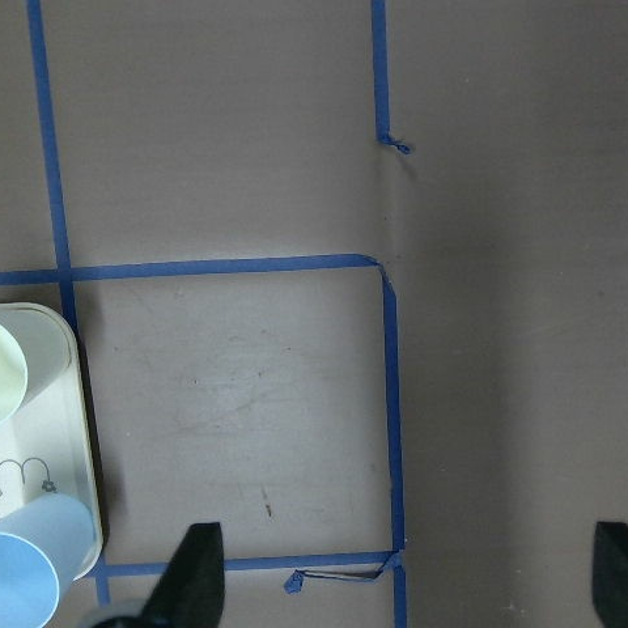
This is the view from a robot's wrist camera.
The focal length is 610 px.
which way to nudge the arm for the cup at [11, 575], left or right left
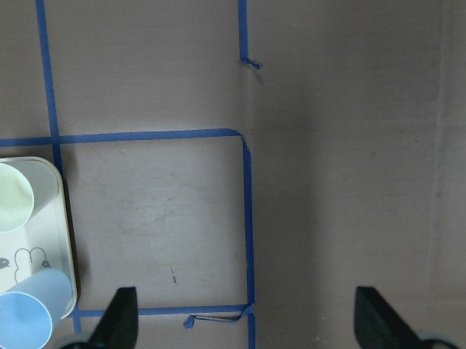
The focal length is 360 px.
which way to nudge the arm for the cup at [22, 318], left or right left
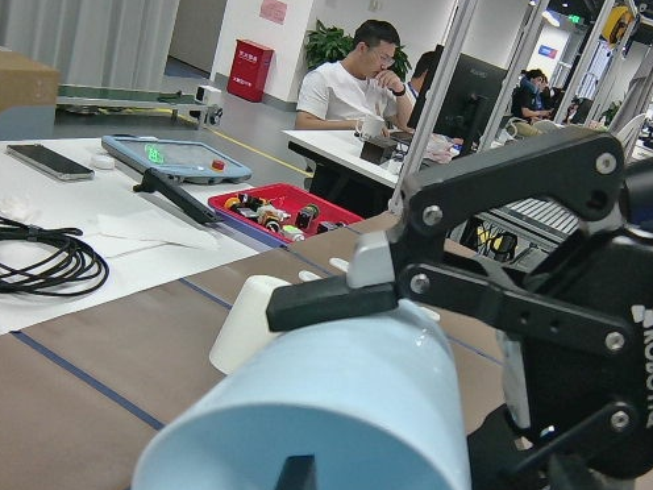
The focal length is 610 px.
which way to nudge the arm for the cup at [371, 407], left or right left
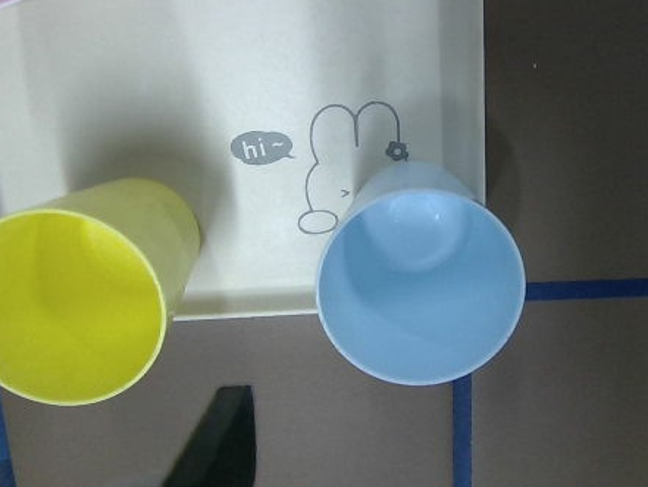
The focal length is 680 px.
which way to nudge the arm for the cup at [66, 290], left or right left
